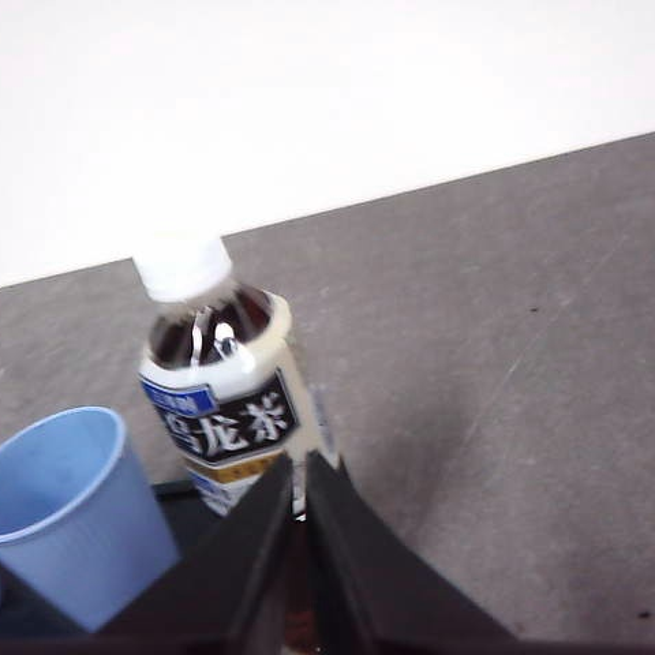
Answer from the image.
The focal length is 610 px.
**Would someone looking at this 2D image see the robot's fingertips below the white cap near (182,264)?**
yes

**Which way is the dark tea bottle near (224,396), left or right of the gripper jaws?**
left

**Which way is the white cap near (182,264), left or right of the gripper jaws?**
left

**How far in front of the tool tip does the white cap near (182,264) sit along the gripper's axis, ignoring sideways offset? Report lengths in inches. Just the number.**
3.7

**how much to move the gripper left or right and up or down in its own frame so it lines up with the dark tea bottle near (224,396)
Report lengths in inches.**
1.0 left and 1.0 down

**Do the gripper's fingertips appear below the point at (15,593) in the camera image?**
no

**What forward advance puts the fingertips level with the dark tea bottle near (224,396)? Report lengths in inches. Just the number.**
3.2

